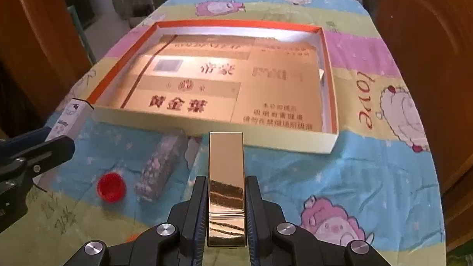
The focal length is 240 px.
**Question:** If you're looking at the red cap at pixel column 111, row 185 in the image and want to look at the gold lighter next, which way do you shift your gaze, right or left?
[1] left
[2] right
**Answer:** [2]

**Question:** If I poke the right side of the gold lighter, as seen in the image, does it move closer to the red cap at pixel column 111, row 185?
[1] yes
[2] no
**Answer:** [1]

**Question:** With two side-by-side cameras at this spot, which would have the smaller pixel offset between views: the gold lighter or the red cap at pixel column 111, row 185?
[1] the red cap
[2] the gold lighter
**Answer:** [1]

